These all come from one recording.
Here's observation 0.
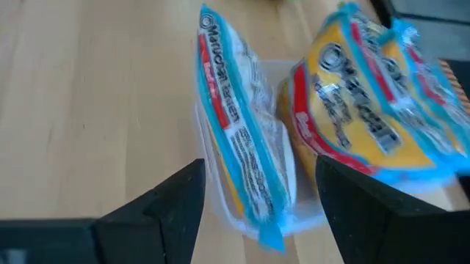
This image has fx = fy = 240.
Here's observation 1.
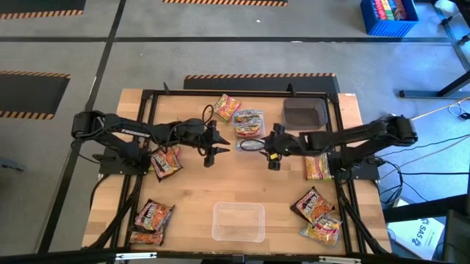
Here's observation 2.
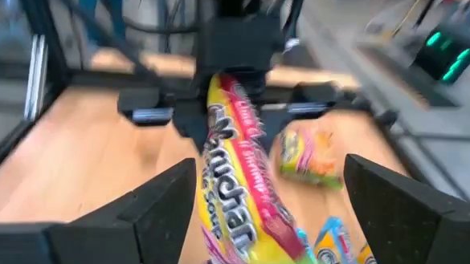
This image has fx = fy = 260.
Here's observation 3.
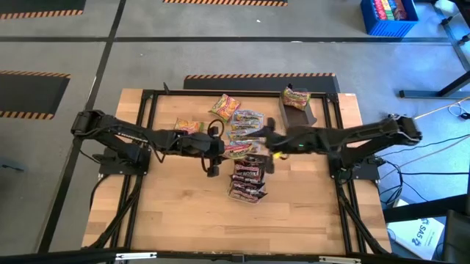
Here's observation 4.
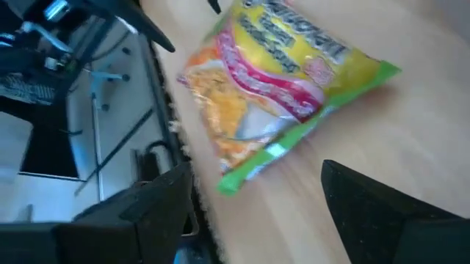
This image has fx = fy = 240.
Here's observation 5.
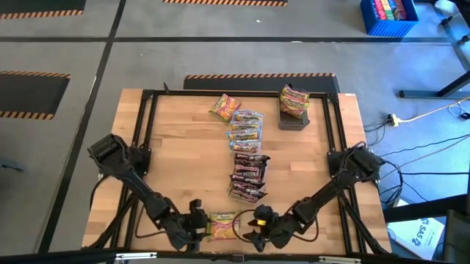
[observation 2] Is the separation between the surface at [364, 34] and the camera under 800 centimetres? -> Yes.
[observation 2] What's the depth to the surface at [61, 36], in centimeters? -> About 53.8 centimetres.
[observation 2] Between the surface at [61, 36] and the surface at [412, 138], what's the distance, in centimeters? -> About 231.5 centimetres.
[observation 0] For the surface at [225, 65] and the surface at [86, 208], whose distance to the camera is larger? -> The surface at [86, 208].
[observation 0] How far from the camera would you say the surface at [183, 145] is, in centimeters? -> About 22.2 centimetres.
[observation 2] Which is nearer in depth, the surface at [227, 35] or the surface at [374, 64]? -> The surface at [227, 35].
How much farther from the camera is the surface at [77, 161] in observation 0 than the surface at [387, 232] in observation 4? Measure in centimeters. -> 12.6 centimetres.
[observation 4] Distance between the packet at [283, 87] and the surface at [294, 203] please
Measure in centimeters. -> About 7.3 centimetres.
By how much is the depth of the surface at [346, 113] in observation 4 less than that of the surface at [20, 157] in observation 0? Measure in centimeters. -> 3.8 centimetres.
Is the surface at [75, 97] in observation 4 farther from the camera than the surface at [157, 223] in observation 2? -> Yes.
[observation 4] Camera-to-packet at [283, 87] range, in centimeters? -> About 13.9 centimetres.
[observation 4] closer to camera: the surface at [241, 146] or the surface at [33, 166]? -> The surface at [241, 146].
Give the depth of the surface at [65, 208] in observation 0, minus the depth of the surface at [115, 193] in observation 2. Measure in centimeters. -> -22.4 centimetres.
